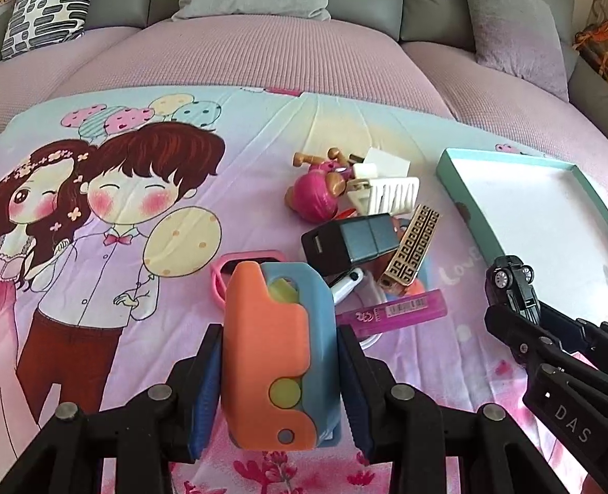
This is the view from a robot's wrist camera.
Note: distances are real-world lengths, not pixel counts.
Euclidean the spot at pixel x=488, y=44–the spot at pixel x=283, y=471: 986 mm
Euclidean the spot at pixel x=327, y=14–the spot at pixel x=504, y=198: 664 mm
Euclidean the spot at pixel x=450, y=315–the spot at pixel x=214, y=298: 172 mm
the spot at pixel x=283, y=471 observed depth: 146 mm
